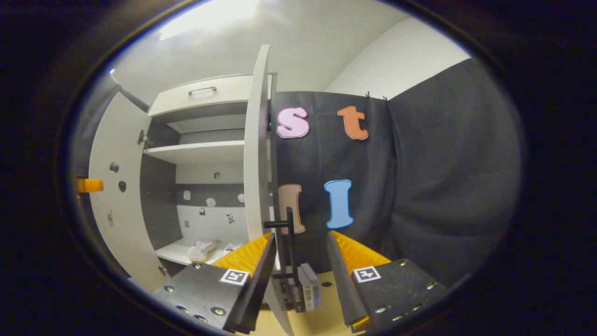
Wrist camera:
At what distance from the camera does the surface at 356,74 appear? Answer: around 152.3 cm
depth of the surface at 305,105 Answer: around 89.2 cm
Checking: how far is the surface at 194,199 from the surface at 305,105? Answer: around 89.5 cm
